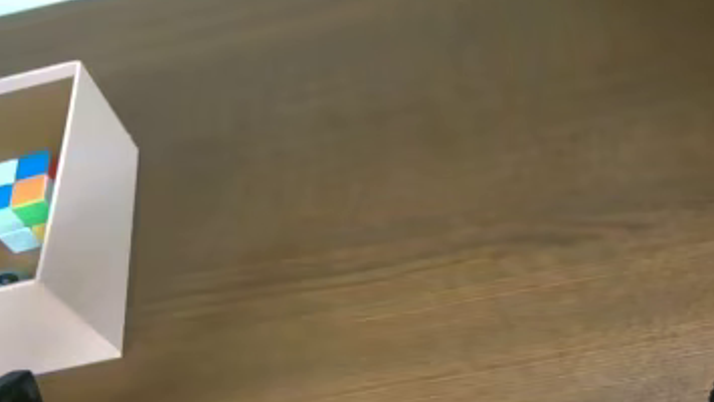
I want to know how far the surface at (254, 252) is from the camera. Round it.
47 centimeters
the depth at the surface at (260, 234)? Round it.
48 centimeters
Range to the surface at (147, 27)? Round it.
65 centimeters
